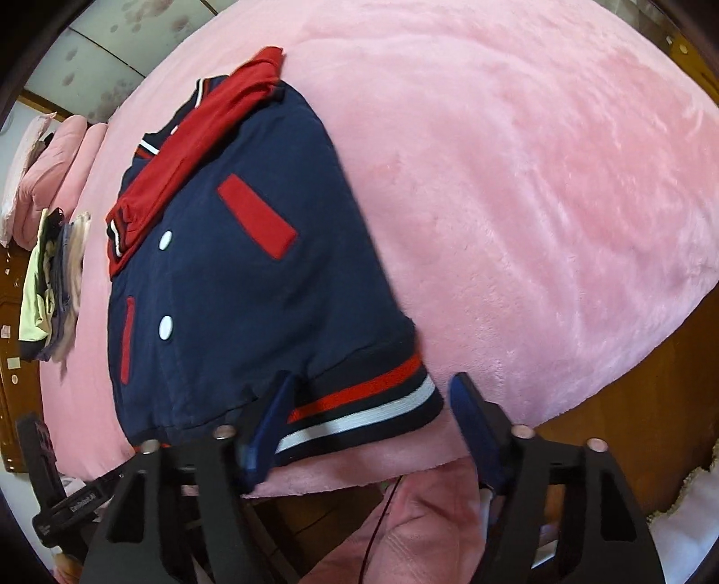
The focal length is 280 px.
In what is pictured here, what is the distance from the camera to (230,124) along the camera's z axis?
0.185 metres

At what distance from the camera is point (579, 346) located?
9.9cm

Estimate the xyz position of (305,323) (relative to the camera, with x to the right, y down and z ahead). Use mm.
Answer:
(-30, 8, 136)

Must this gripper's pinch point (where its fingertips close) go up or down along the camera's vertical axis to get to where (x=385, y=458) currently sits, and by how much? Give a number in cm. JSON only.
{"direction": "down", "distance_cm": 3.7}

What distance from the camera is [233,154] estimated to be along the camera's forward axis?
0.594ft

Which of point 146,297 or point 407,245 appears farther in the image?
point 146,297

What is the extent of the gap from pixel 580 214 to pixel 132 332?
364 millimetres

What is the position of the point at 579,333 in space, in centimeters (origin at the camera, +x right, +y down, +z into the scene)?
(9.9, 1.2, 10.0)

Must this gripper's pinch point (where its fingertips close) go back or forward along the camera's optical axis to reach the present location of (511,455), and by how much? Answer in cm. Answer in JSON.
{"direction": "back", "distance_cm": 6.3}

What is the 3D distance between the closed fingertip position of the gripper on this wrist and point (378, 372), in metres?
0.014

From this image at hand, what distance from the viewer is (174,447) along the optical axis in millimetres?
65

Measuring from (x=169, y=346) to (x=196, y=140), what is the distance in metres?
0.195

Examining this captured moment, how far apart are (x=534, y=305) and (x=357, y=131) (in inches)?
5.91

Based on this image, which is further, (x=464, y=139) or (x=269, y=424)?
(x=464, y=139)

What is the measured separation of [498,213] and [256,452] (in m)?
0.145

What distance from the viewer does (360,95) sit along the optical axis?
0.165 metres

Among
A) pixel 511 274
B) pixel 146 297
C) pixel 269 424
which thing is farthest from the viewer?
pixel 146 297

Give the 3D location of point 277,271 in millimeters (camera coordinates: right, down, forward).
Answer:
(-48, -20, 145)

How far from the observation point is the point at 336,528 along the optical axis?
0.832m

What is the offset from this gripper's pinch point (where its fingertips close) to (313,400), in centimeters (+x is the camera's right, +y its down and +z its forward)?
(-2.6, 0.7, -0.3)

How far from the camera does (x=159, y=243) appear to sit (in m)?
0.200

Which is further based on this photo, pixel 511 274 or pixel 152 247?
pixel 152 247

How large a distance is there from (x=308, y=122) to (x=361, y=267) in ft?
0.395

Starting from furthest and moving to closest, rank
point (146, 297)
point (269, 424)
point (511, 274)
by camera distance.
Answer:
point (146, 297), point (511, 274), point (269, 424)

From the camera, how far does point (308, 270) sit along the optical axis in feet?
0.462

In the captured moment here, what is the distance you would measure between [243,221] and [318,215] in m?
0.054

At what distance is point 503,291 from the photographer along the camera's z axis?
117 millimetres
